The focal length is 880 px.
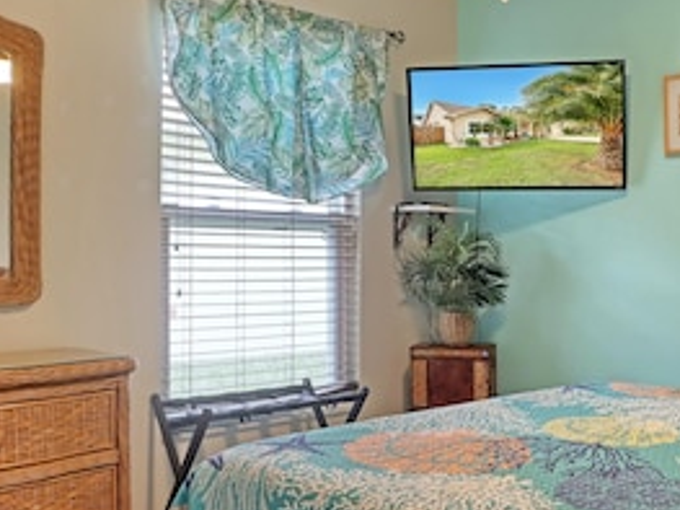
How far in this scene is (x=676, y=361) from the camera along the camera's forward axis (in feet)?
11.8

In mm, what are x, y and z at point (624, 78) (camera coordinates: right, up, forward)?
(1269, 787, 3775)

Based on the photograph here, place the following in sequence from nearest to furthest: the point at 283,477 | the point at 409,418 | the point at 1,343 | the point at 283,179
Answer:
the point at 283,477 < the point at 409,418 < the point at 1,343 < the point at 283,179

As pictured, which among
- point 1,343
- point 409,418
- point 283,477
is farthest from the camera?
point 1,343

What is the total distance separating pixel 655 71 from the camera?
368cm

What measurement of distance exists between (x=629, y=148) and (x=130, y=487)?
2.43 meters

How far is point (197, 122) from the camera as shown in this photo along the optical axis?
3579 millimetres

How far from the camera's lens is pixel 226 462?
6.86 feet

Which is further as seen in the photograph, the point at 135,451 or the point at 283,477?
the point at 135,451

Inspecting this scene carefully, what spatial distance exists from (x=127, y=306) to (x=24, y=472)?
2.79 ft

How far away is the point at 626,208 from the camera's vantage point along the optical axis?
3.80 metres

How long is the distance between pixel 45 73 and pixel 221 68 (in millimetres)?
649

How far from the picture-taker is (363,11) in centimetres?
417

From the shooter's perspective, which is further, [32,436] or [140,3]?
[140,3]

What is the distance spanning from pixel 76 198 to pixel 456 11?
224cm

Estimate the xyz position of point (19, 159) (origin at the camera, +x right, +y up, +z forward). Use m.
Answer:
(-1.06, 0.33, 3.20)

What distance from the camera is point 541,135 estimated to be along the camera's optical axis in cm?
384

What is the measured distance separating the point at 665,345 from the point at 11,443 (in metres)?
2.48

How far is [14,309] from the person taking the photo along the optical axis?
3.22 meters

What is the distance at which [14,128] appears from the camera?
3.20 m

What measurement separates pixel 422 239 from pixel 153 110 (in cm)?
145

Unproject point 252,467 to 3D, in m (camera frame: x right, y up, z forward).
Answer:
(-0.18, -0.47, 2.02)

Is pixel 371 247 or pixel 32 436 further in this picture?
pixel 371 247
